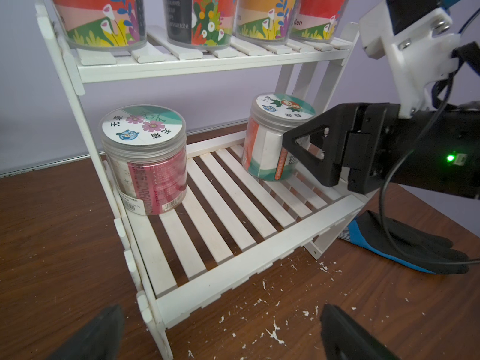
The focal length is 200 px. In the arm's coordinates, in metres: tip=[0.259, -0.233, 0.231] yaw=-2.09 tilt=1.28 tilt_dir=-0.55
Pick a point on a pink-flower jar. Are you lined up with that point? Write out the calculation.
Pink-flower jar: pixel (144, 156)
Where the gripper would land if lowered straight down: below the image
Offset right in the image ≈ -0.064 m
Offset up in the image ≈ 0.119 m
Image right, in the arm's axes = (cos(yaw), sin(yaw)) = (cos(-2.09), sin(-2.09)) = (-0.496, -0.868)
Image up, in the arm's axes = (-sin(yaw), cos(yaw)) = (0.868, -0.496)
Move = offset right × image right + offset up × image up = -0.064 × (-0.496, -0.868) + 0.119 × (0.868, -0.496) = (0.135, -0.003) m
New position = tip + move = (0.259, -0.233) + (0.135, -0.003) = (0.394, -0.236) m
Length of the move = √(0.135² + (-0.003)²) = 0.135 m
Lined up (within 0.02 m)? 0.135 ≥ 0.02, so no
